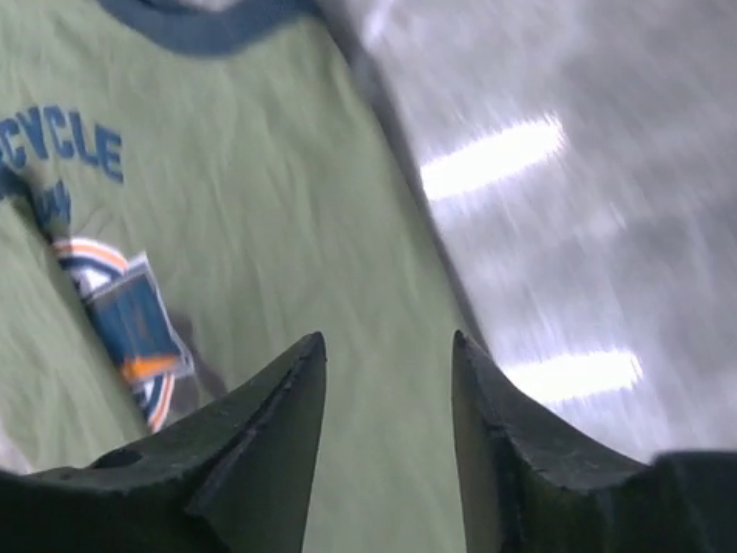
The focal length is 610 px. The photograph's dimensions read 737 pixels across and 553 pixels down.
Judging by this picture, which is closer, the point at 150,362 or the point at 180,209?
the point at 180,209

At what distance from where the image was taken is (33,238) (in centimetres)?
33.4

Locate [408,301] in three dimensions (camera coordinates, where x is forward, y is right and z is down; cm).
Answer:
(24.1, 1.6, 1.0)

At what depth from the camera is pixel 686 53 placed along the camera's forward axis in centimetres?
17.0

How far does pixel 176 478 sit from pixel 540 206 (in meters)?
0.166

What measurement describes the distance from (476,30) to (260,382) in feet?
0.479

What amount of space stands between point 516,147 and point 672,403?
0.101m

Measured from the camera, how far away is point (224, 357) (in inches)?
11.95

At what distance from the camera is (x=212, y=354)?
0.308 meters

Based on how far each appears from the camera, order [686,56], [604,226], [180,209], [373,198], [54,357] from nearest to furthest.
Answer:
[686,56] → [604,226] → [373,198] → [180,209] → [54,357]

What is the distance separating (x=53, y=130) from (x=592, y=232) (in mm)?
275

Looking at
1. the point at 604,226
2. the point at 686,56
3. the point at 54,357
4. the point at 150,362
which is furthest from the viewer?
the point at 54,357

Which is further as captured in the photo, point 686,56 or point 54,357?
point 54,357

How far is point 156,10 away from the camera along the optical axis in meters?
0.261

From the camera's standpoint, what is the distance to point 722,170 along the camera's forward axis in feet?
0.565

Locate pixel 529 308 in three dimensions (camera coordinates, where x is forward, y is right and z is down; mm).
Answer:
(215, 58, 11)

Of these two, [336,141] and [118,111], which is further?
[118,111]

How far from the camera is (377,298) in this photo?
0.814ft

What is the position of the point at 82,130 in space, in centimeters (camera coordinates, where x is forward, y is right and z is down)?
(30.9, -14.1, -7.2)

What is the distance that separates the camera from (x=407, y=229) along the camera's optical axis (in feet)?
0.764

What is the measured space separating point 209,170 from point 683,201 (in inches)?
7.66

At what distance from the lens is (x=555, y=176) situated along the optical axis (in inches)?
7.82

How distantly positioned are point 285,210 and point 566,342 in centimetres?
12.8
